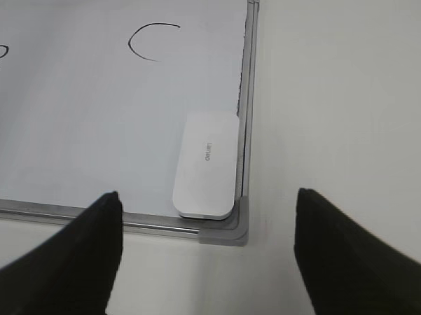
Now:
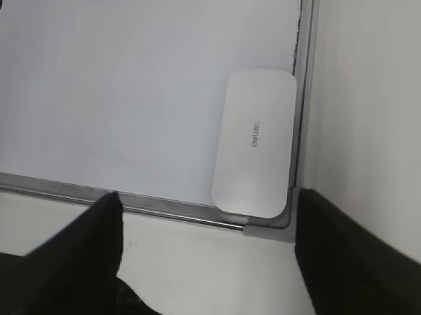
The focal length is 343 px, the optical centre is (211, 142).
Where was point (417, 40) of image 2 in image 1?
[326, 97]
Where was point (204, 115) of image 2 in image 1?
[167, 146]
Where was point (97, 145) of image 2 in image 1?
[70, 171]
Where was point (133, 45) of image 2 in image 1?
[109, 98]
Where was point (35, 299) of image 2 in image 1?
on the gripper
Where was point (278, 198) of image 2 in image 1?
[227, 200]
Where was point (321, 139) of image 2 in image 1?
[261, 164]
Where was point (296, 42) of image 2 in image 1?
[239, 97]
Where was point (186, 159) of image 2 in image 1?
[150, 180]
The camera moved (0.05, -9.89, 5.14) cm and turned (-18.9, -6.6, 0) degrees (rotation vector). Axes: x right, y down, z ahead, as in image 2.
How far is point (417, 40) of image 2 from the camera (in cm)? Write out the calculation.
Same point in image 1: (326, 97)
Lens distortion: small
Corrected for the turn = (326, 97) rotated by (18.9, 6.6, 0) degrees = (388, -34)
Disparity in y = -34 − 40 = -74 px
Pixels from centre = -34 − 142 = -176 px
Depth = (focal length × move down − pixels from centre × move ahead) / disparity = (343 × (-9.89) − (-176) × 5.14) / (-74) = (-3392.27 − (-904.64)) / (-74) = -2487.63 / (-74) = 33.6 cm
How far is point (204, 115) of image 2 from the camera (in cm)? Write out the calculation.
Same point in image 1: (167, 146)
Lens distortion: small
Corrected for the turn = (167, 146) rotated by (18.9, 6.6, 0) degrees = (206, 29)
Disparity in y = 29 − 115 = -86 px
Pixels from centre = 29 − 142 = -113 px
Depth = (focal length × move down − pixels from centre × move ahead) / disparity = (343 × (-9.89) − (-113) × 5.14) / (-86) = (-3392.27 − (-580.82)) / (-86) = -2811.45 / (-86) = 32.7 cm
